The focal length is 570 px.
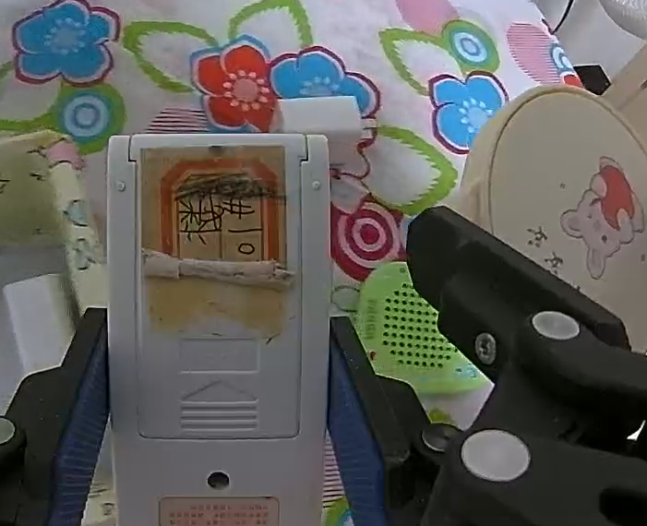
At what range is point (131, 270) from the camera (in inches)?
4.01

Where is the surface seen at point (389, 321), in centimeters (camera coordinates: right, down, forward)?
(3.7, 3.2, 31.0)

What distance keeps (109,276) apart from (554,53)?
0.438 meters

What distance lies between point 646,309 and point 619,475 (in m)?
0.096

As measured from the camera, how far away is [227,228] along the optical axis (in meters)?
0.105

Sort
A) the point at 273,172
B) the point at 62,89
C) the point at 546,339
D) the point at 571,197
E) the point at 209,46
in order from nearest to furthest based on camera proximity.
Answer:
the point at 546,339 → the point at 273,172 → the point at 571,197 → the point at 62,89 → the point at 209,46

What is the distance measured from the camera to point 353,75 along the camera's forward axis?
1.199 feet

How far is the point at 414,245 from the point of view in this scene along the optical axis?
0.379 feet

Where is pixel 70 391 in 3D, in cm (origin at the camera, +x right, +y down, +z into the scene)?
(-3.9, 2.2, 8.3)

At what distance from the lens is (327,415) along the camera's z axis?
0.111 m

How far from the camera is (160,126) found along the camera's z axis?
0.319m

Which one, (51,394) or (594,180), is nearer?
(51,394)

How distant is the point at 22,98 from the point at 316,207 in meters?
0.282

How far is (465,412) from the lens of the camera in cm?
31.2

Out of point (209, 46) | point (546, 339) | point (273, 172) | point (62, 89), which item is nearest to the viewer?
point (546, 339)

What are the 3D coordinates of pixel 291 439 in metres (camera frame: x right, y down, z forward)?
(-0.005, 0.035, 0.109)

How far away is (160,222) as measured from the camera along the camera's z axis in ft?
0.336

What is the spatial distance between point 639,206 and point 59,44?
0.341m

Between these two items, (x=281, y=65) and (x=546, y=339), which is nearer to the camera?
(x=546, y=339)

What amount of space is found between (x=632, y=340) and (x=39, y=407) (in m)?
0.133

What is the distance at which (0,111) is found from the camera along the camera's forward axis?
0.296 meters

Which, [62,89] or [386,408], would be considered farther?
[62,89]

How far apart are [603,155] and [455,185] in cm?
22.3
